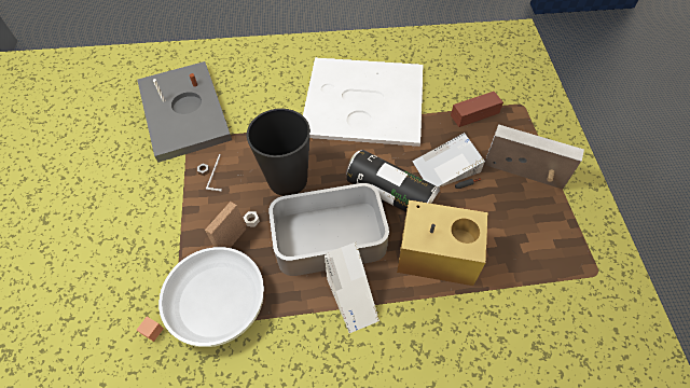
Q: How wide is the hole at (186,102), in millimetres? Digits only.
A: 51
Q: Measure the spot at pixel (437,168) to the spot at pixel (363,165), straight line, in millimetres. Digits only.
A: 124
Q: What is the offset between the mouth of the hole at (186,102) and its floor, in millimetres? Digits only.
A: 10
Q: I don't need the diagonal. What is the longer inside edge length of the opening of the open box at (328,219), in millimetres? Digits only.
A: 143
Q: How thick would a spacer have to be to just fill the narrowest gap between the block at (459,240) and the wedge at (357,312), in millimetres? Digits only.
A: 50
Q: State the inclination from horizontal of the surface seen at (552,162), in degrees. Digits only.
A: 90
